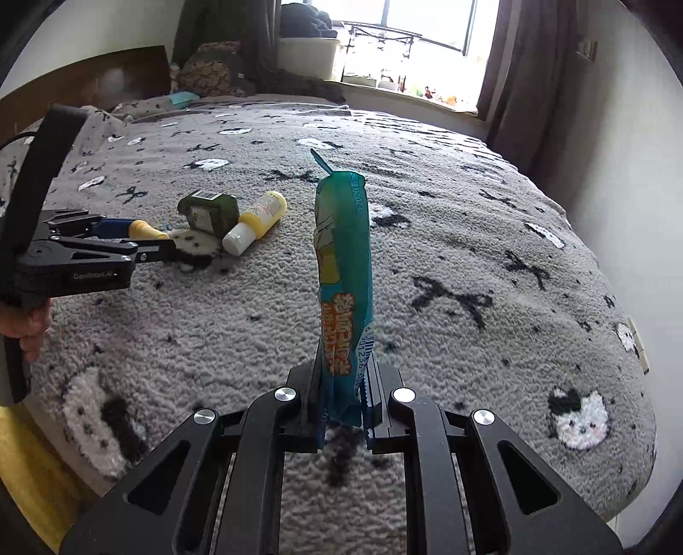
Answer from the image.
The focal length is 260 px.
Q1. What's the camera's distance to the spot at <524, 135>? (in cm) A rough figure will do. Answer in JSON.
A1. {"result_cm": 109}

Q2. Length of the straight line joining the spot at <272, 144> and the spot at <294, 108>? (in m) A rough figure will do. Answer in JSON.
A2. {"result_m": 0.55}

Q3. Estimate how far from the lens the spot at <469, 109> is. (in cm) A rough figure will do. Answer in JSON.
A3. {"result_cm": 129}

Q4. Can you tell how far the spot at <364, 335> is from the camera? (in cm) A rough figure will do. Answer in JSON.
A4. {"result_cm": 8}

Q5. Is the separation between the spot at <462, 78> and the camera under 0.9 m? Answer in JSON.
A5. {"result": false}

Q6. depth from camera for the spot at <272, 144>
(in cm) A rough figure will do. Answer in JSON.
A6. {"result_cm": 48}

